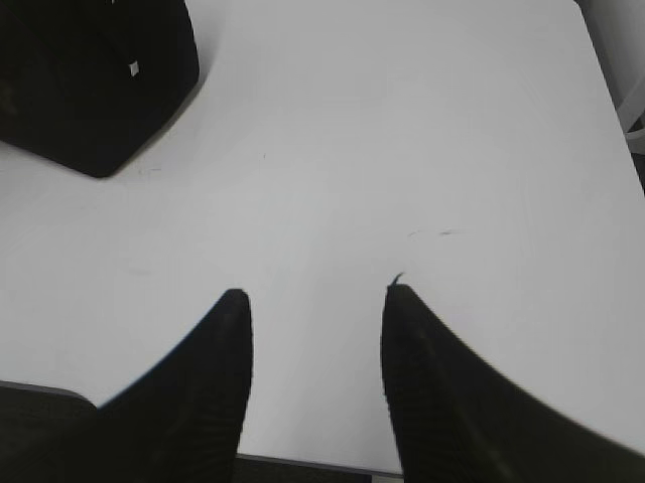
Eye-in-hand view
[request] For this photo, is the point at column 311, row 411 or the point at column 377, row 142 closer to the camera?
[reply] the point at column 311, row 411
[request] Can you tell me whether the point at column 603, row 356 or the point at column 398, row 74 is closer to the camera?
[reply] the point at column 603, row 356
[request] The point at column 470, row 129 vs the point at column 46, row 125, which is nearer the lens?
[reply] the point at column 46, row 125
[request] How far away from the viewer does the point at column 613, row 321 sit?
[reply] around 344 millimetres
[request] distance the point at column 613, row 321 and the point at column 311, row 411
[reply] around 216 millimetres
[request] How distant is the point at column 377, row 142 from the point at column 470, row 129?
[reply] around 83 millimetres
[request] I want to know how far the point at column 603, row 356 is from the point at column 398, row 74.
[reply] around 288 millimetres
